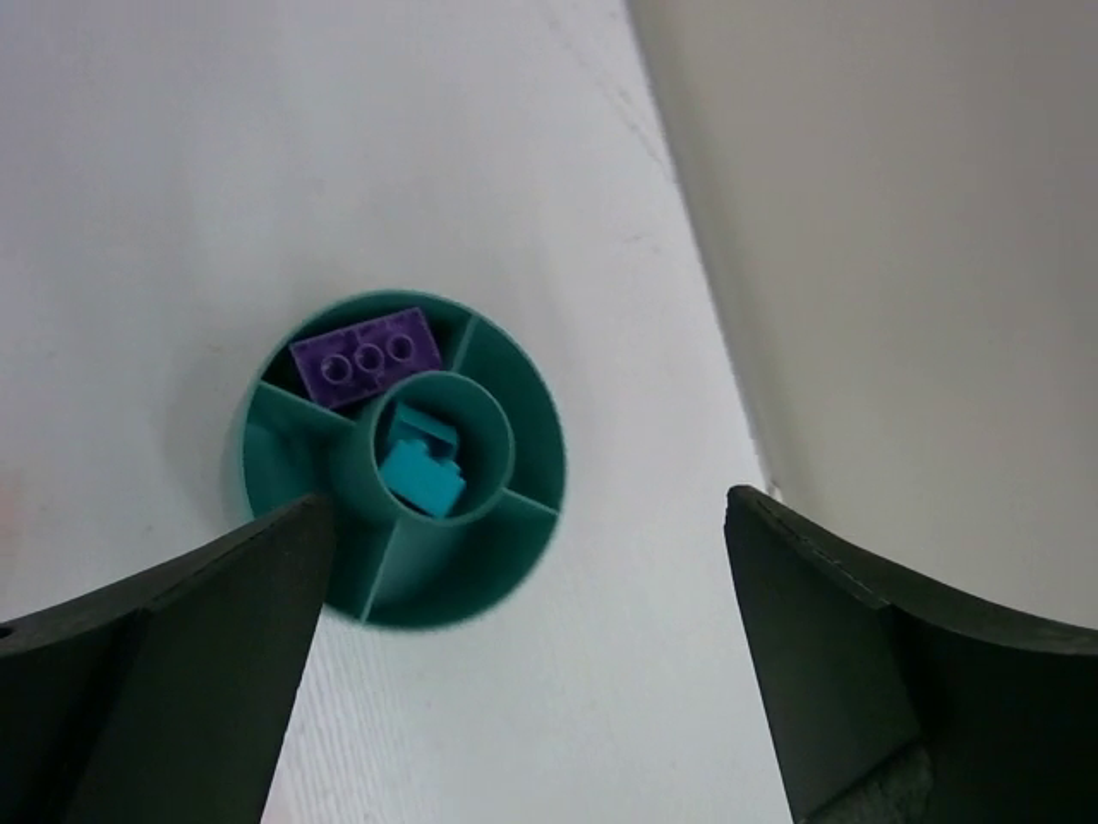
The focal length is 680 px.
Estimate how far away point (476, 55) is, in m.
0.471
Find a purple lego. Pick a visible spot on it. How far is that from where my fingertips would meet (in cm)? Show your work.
Where the fingertips would meet: at (528, 505), depth ~ 14.9 cm
Purple lego: at (349, 364), depth ~ 29.3 cm
Forward = object depth - fingertip depth = 29.3 - 14.9 = 14.4 cm
Right of the fingertips ~ -8.3 cm
Down from the fingertips ~ -4.2 cm
Total distance = sqrt(forward**2 + right**2 + down**2) = sqrt(14.4**2 + (-8.3)**2 + (-4.2)**2) = 17.1 cm
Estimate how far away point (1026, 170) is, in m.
0.391
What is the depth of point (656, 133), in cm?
55.8
